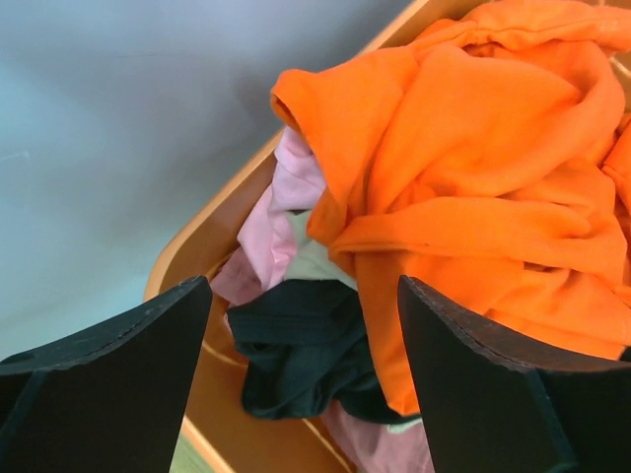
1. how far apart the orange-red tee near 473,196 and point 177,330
0.120 metres.
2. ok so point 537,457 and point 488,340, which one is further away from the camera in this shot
Point 488,340.
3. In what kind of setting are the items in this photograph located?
The items are lying inside an open tan container with a raised rim.
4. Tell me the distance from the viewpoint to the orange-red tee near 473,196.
0.154 metres.
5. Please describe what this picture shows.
The picture shows the two dark jaws of a gripper above a tan container that holds crumpled fabric in bright orange, black, pink and pale green, with a smooth blue-grey surface beside it.
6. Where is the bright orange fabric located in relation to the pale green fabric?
The bright orange fabric lies partly on top of the pale green fabric.
